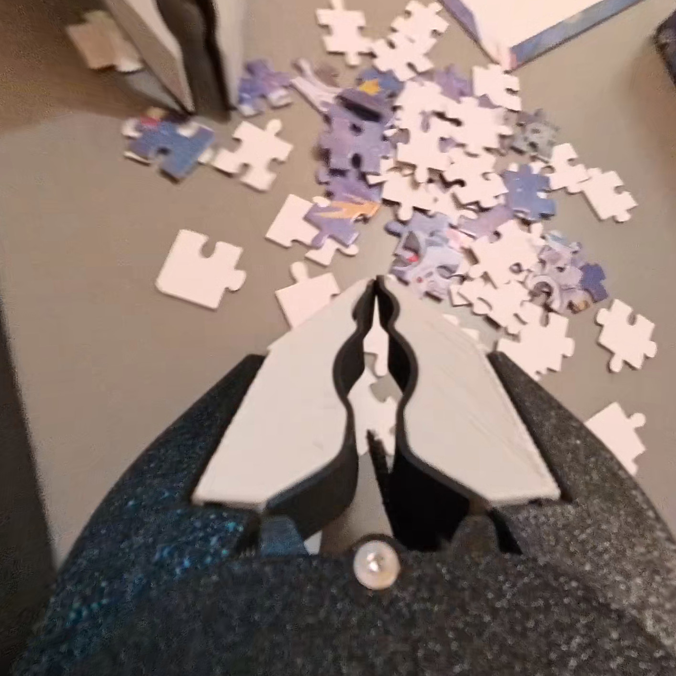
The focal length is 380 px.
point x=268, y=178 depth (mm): 195
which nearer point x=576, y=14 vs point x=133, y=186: point x=133, y=186
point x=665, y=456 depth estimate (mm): 185
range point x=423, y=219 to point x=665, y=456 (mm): 178
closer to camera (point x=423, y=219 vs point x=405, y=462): point x=405, y=462
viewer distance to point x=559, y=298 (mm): 196
